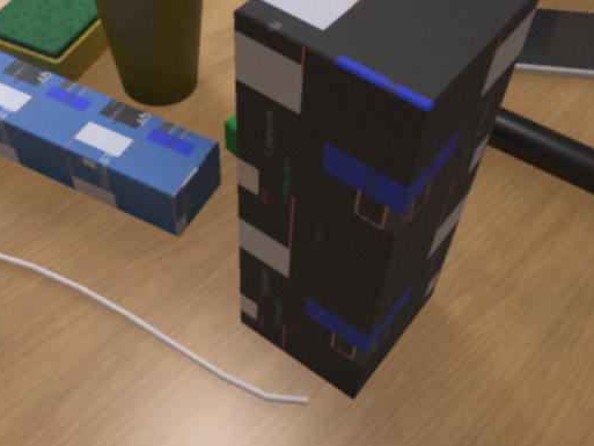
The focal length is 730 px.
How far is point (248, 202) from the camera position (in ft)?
0.974

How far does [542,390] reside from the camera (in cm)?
36.4

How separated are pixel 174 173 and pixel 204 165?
1.8 centimetres

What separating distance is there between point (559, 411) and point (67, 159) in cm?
28.9

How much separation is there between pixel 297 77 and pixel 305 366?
17.9 cm

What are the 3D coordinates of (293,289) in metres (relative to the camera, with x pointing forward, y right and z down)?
(0.320, -0.002, 0.029)

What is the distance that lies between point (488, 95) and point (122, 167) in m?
0.210

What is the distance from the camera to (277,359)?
0.367 metres

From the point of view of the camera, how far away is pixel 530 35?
52.6 centimetres

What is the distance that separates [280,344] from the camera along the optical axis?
1.201ft

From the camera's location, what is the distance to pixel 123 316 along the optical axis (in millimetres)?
376

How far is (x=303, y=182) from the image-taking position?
26.4 cm

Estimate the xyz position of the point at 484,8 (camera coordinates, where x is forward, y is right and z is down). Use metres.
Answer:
(0.234, 0.060, -0.068)

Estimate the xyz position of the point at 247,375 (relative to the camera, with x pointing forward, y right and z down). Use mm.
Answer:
(361, -25, 75)

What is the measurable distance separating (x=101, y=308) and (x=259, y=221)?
0.125 metres

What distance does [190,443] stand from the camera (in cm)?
33.9

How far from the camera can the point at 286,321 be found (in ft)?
1.133
